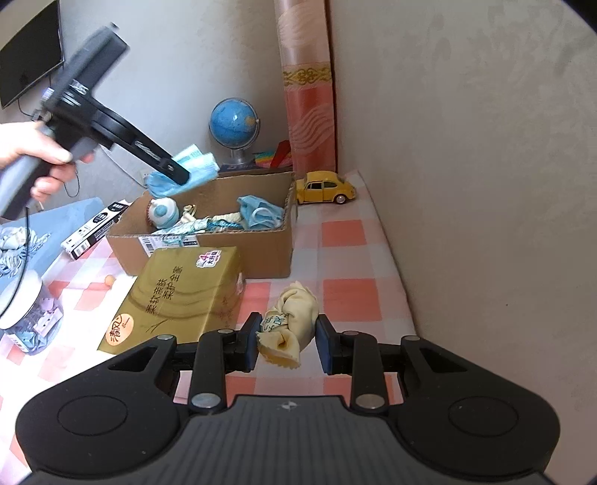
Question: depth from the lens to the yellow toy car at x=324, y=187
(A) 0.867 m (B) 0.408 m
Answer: B

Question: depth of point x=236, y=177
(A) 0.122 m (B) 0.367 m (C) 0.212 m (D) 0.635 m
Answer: B

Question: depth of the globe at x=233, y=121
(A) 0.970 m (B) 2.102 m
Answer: A

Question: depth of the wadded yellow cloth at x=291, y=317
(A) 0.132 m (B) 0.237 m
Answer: A

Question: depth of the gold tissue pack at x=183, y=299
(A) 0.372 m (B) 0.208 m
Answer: B

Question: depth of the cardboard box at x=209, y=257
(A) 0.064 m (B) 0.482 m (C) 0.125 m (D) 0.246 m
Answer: D

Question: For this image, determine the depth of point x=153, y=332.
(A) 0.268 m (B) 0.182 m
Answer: B

